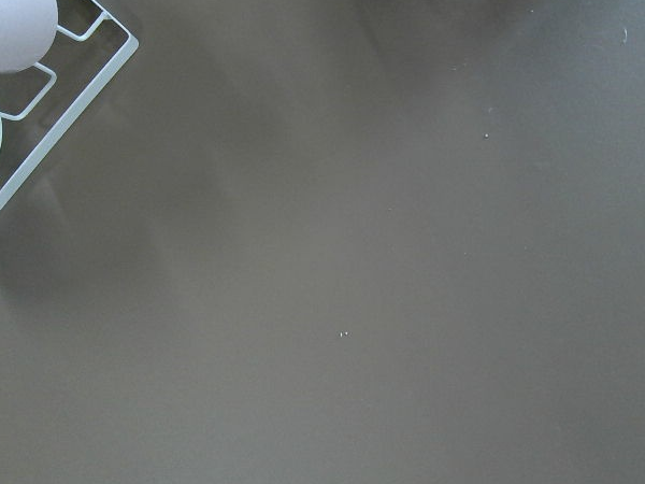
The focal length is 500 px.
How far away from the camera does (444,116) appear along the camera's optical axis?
0.358 meters

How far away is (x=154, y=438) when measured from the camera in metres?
0.368

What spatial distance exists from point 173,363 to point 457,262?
21.9 cm

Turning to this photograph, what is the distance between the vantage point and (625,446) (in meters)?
0.356

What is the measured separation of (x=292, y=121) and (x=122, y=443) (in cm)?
26.8

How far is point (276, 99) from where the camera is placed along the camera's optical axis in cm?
36.2

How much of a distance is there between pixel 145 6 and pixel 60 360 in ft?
0.874

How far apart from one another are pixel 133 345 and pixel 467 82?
0.308 m

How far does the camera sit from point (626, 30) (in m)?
0.353

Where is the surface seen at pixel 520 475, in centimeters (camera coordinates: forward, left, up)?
(35.9, -14.4, -17.0)

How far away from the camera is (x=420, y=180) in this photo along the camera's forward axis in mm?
359

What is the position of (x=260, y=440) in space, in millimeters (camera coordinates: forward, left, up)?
(365, 45, -145)

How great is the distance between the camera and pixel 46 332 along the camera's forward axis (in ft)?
1.214

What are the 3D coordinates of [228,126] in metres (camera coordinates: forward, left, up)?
(0.364, 0.068, 0.084)

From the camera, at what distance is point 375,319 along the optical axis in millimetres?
361

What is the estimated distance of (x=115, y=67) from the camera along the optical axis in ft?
1.192

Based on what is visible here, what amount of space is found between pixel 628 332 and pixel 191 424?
0.323 metres

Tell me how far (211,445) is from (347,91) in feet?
0.906
